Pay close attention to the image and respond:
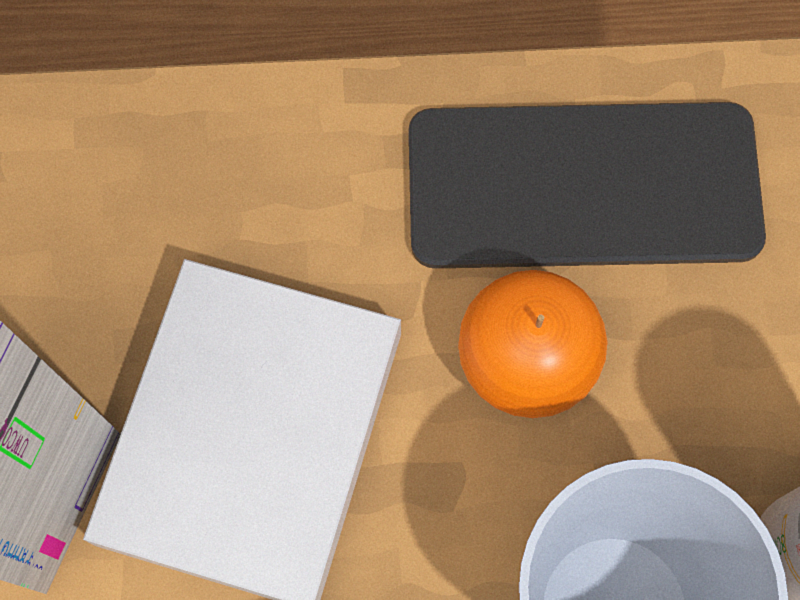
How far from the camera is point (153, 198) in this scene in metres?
0.588

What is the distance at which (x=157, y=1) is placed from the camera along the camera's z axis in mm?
1526

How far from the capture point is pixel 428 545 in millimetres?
542

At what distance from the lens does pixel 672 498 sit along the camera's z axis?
1.574ft

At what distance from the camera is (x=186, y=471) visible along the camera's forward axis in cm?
52.7

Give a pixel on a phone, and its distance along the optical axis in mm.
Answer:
(584, 185), 580 mm

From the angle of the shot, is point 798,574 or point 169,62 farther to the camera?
point 169,62

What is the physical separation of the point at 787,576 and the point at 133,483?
257 millimetres

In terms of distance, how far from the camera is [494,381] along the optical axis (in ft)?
1.698

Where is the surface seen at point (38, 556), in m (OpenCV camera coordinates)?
(-0.140, 0.099, 0.509)

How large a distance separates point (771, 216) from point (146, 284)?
0.278m

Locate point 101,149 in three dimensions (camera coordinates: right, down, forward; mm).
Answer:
(-136, -68, 596)

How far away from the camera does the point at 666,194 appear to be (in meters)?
0.578

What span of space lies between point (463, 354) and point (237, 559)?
0.397ft

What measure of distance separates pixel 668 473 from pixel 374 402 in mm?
131

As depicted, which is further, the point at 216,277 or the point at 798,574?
the point at 216,277

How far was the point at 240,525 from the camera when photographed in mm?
521

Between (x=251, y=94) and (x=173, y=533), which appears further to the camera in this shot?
(x=251, y=94)
